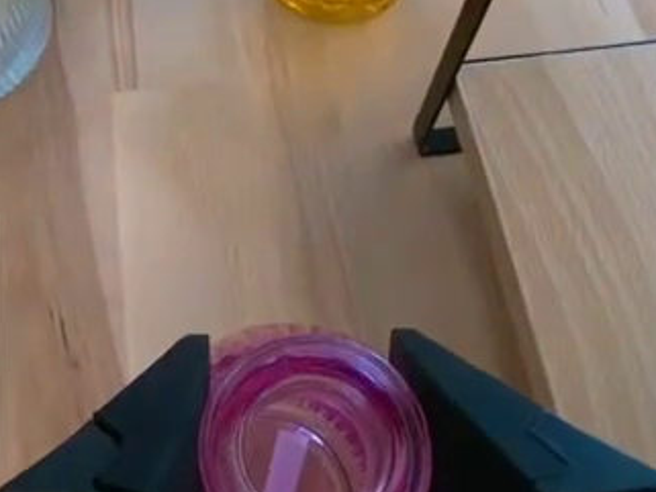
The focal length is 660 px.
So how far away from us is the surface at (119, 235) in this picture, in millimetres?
I'd say 235 mm.
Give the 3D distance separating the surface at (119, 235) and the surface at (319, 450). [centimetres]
Approximately 16.7 cm.
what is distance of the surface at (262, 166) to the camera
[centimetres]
Its depth is about 25.3 cm.
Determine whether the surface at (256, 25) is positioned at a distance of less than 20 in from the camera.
Yes.
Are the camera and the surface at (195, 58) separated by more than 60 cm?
No.
